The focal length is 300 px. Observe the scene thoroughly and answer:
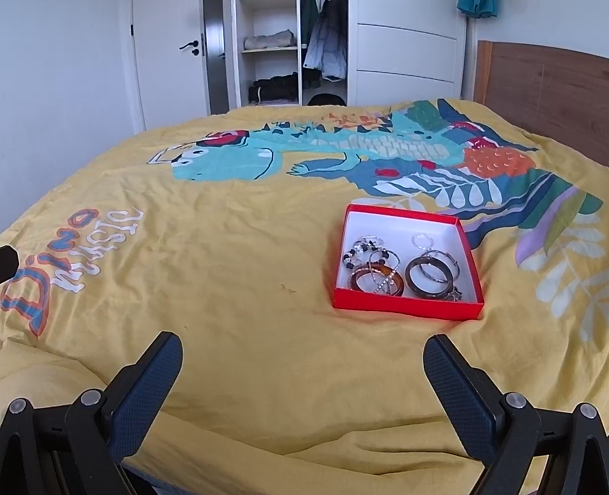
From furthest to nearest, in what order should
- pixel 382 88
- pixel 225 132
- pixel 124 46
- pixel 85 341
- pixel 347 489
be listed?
pixel 124 46
pixel 382 88
pixel 225 132
pixel 85 341
pixel 347 489

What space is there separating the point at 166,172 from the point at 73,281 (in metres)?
0.462

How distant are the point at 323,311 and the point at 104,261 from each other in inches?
15.43

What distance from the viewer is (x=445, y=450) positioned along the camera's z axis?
0.217 metres

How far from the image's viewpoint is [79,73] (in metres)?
1.403

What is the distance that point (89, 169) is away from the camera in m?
0.908

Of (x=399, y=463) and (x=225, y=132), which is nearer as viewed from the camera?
(x=399, y=463)

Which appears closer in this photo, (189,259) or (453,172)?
(189,259)

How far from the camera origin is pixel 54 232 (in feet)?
1.783

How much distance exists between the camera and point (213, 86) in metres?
1.870

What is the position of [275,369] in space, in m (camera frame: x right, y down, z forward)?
(-0.031, 0.133, 0.307)

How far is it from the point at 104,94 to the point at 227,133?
5.513 ft

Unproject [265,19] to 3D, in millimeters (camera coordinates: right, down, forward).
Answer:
(-282, -1666, 1705)

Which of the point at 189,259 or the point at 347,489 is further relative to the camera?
the point at 189,259

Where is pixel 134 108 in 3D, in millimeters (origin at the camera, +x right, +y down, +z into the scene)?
(-1495, -1226, 2126)

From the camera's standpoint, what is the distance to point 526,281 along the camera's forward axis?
378 mm

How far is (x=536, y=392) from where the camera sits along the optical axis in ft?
0.793

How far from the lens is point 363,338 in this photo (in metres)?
0.331

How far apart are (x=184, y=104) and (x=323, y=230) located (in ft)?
6.558

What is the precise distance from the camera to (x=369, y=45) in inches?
55.77

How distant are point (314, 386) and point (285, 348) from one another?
0.058 m

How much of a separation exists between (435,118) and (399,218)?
2.693ft

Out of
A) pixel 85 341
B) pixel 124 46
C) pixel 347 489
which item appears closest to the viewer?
pixel 347 489
